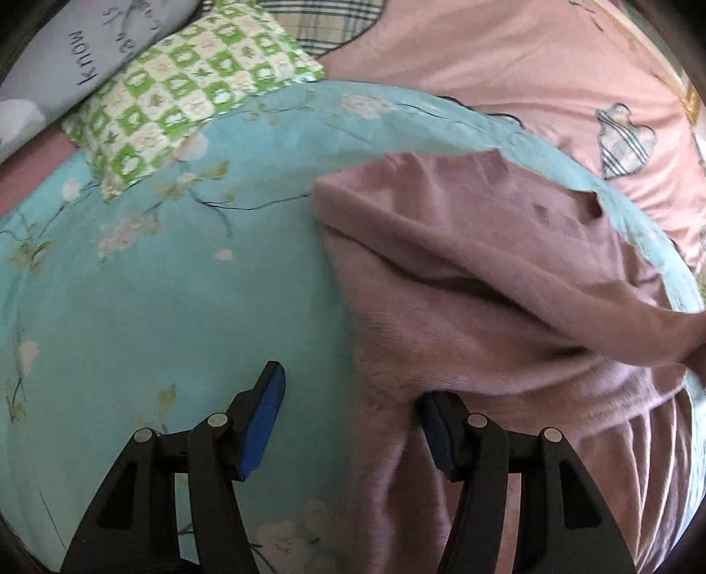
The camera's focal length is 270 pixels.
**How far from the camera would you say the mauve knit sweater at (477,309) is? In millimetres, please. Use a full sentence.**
From the viewpoint of this photo, the mauve knit sweater at (477,309) is 133 millimetres away.

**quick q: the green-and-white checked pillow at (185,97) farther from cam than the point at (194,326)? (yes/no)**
Yes

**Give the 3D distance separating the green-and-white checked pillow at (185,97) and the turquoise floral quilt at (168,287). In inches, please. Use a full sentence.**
A straight line from the green-and-white checked pillow at (185,97) to the turquoise floral quilt at (168,287) would be 10.3 inches long.

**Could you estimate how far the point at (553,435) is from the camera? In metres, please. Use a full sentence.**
The range from the camera to the point at (553,435) is 0.060 metres.

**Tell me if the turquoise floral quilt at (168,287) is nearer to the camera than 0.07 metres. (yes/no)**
No

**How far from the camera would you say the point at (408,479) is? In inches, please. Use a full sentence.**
The estimated depth of the point at (408,479) from the camera is 3.7 inches.

